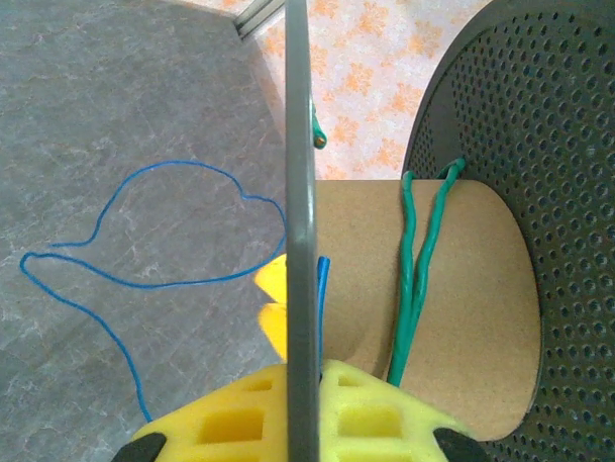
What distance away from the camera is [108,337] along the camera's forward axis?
39.9 cm

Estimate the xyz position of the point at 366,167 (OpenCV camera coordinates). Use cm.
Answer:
(10.9, -11.8, 73.9)

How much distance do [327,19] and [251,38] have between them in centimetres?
15.9

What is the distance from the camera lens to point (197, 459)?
0.059m

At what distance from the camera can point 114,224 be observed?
0.439 m

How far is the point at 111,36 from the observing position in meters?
0.508

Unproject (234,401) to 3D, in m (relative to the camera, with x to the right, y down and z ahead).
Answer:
(-0.013, 0.032, 0.073)

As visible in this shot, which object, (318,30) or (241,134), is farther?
(318,30)

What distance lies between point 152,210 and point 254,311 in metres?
0.197

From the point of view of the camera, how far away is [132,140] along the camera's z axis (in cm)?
48.9

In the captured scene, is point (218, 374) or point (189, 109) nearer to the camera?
point (218, 374)

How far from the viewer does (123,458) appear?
0.191ft

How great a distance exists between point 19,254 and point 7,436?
0.152 metres

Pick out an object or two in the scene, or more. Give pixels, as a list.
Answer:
- green cable [421,270]
- blue cable [139,285]

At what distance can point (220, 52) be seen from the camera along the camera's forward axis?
673 mm

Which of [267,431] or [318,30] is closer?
[267,431]

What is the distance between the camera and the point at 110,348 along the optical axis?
397mm

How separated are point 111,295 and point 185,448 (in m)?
0.401
